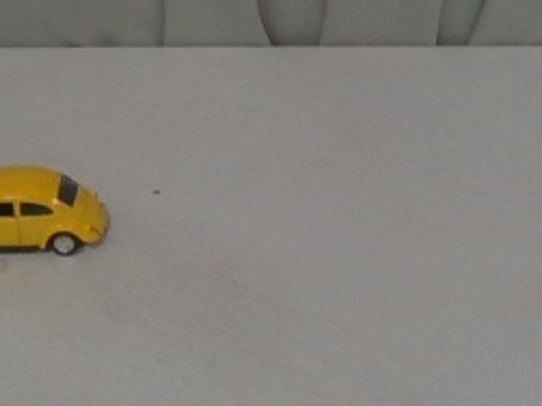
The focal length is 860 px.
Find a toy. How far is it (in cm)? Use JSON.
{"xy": [24, 208], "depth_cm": 45.8}
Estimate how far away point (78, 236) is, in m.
0.469
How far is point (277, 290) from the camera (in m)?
0.461
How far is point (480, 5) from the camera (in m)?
0.656
